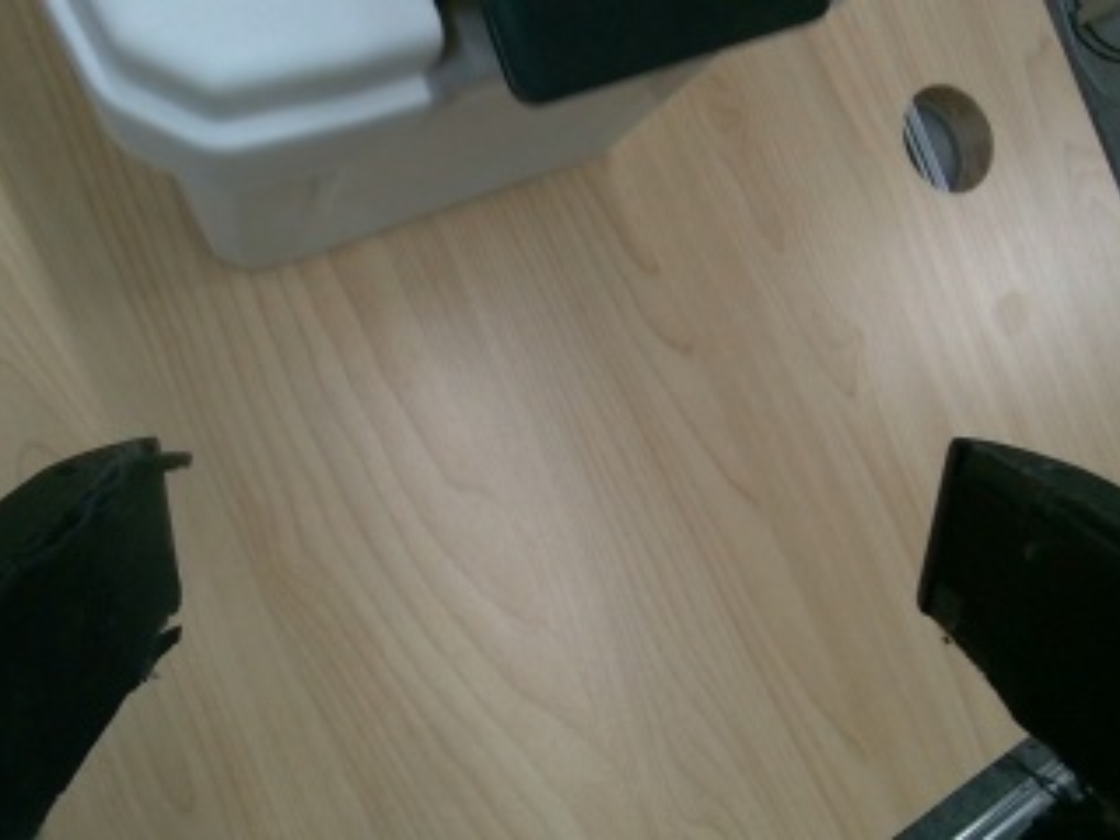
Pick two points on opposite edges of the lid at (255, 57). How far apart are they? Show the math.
Physical span ≈ 5.2 cm
Edge pixels: (106, 57), (435, 57)
Span in the image = 435 - 106 = 329 px
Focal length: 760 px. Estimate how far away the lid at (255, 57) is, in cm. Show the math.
Depth = focal length · physical span / span in the image = 760 · 5.2 / 329 = 12.0 cm
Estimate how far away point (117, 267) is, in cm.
24.3
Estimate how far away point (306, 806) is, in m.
0.25
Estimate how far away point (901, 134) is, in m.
0.33
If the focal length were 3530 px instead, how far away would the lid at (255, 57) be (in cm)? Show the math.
Depth = focal length · physical span / span in the image = 3530 · 5.2 / 329 = 55.8 cm
